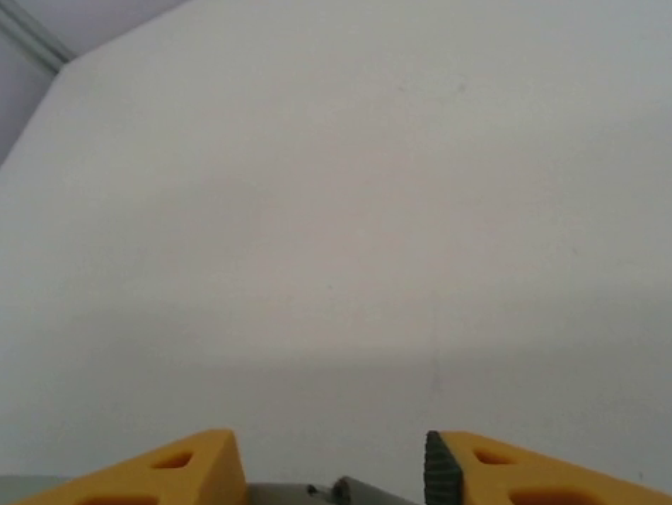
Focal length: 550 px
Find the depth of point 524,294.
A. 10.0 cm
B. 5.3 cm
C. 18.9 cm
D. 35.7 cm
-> C
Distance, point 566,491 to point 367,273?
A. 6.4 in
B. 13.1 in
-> A
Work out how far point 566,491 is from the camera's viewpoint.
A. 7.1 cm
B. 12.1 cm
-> A
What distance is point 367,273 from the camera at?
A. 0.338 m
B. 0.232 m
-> B
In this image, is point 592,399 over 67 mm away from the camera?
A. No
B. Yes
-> B
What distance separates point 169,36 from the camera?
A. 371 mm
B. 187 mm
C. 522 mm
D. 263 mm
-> C
